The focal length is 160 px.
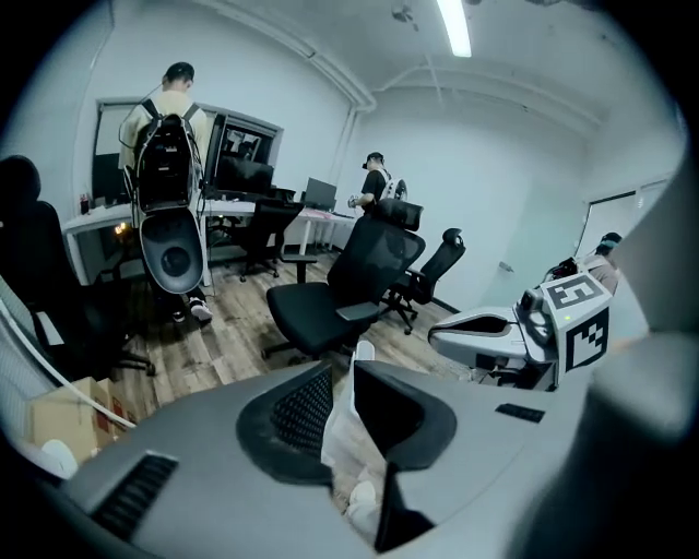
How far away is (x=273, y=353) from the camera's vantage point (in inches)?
40.78

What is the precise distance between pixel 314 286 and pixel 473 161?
2.70 m

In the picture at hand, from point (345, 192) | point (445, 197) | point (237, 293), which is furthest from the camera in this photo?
point (345, 192)

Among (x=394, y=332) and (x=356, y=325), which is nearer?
(x=356, y=325)

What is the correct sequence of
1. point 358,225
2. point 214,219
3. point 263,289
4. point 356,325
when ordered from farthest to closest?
point 214,219 > point 263,289 > point 358,225 > point 356,325

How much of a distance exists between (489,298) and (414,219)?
2.07 meters

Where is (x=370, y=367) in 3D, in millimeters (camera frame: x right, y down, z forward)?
(14, 53, 94)

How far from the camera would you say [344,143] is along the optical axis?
2.42 metres

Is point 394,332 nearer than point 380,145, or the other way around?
point 394,332

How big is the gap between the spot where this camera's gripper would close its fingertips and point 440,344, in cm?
10.6

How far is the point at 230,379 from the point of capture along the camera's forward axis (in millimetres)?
767

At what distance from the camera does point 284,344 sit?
1000 mm

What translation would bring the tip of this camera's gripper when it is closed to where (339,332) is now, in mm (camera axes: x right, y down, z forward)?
(-48, 192, 659)

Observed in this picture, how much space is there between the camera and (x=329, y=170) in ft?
8.31

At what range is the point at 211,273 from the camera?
1.54m

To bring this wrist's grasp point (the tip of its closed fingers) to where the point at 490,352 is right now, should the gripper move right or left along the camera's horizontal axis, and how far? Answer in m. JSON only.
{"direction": "right", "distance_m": 0.127}

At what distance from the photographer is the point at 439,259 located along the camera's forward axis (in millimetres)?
1562

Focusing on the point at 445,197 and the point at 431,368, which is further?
the point at 445,197

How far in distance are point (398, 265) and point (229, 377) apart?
1.20m

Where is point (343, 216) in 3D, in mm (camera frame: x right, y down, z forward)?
(-72, -1154, 2814)

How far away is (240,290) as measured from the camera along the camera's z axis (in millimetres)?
1475

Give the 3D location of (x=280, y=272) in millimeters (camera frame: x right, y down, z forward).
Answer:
(-862, -116, 2021)

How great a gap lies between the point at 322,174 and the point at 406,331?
2.69 meters

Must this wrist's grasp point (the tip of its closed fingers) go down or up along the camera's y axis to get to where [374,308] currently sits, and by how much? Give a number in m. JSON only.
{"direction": "down", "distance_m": 0.071}

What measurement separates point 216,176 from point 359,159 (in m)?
2.35

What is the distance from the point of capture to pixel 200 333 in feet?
3.04

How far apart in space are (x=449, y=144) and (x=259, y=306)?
127.05 inches
